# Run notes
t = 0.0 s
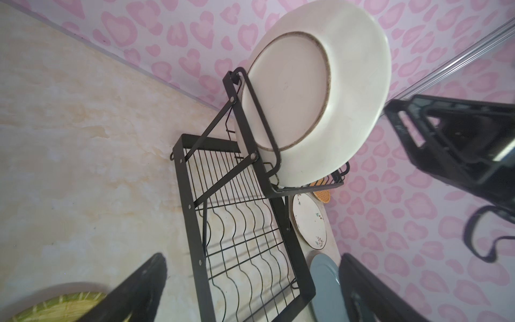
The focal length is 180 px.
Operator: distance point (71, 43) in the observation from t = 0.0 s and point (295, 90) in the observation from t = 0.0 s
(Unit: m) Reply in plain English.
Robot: Just about 0.530 metres.
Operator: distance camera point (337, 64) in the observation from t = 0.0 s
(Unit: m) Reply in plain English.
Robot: 0.181 metres.
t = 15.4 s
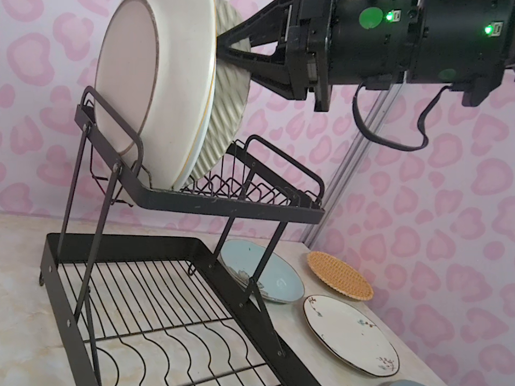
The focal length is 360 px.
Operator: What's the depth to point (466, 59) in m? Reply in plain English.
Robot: 0.280 metres from the camera.
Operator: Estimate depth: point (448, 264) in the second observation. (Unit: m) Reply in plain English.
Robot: It's about 0.865 metres away.
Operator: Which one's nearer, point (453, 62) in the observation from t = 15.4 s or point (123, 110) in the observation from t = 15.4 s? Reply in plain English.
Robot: Going with point (453, 62) in the observation from t = 15.4 s.
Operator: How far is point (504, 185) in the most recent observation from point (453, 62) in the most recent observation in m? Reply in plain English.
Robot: ~0.652 metres
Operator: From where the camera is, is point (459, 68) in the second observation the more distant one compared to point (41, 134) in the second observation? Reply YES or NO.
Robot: NO
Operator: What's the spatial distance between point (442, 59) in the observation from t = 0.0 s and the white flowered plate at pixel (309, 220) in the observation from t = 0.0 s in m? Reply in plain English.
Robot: Roughly 0.718 metres.
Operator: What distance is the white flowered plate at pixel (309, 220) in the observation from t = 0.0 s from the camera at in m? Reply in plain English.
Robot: Close to 0.682 metres.
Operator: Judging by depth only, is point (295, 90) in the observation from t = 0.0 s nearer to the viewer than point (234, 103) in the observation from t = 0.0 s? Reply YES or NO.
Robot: YES
